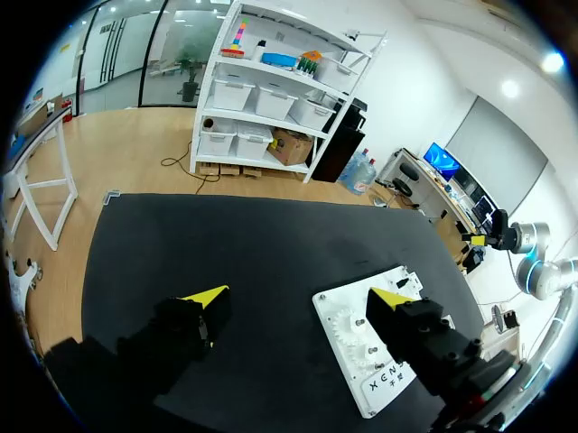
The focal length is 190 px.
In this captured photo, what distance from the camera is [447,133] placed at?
7.538ft

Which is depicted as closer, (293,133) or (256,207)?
(256,207)

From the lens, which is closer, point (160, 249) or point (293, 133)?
point (160, 249)

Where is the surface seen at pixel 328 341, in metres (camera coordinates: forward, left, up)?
(0.249, -0.047, -0.187)

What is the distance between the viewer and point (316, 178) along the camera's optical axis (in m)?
1.966

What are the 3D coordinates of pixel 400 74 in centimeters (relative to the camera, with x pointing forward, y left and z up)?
(151.3, -122.5, 174.5)

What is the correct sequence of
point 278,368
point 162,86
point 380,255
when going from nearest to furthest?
point 278,368 < point 380,255 < point 162,86

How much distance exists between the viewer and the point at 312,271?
1.078ft

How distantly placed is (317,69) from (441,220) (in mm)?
1752

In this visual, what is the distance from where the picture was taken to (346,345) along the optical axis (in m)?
0.238

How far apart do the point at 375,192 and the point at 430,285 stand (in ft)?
6.953

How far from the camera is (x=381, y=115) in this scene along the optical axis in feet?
6.363

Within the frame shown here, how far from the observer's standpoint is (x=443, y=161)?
2.245m

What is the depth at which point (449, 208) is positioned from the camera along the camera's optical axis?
2.169 m

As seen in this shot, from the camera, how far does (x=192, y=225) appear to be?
0.284 metres

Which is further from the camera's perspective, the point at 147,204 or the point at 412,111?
the point at 412,111

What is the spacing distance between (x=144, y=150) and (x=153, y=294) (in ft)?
5.863

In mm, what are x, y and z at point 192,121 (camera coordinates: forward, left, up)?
(1895, 1322, 1252)

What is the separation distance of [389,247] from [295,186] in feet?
4.505

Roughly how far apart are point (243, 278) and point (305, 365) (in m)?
0.160

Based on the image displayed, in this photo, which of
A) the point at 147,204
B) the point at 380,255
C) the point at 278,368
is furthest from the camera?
the point at 380,255

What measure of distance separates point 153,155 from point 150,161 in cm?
8.5

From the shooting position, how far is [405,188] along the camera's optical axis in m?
1.985
